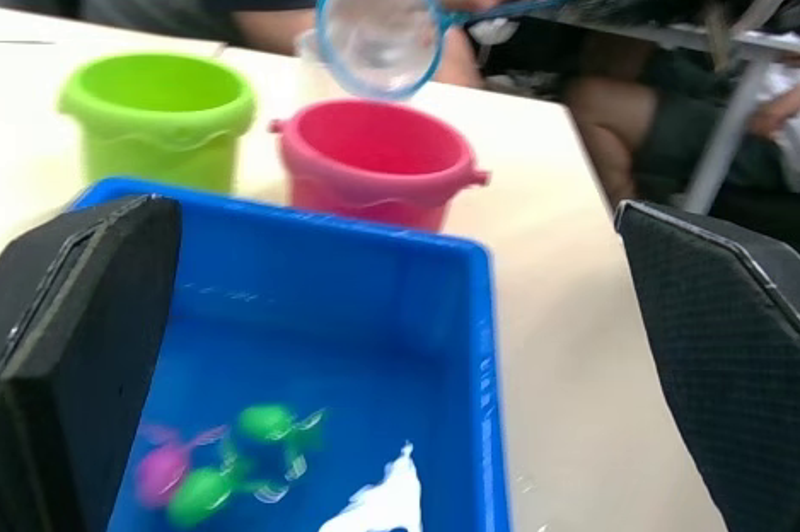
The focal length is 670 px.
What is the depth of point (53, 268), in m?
0.067
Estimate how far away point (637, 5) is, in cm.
41.6
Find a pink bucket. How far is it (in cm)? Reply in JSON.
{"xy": [411, 154], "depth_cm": 43.4}
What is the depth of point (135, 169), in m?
0.379
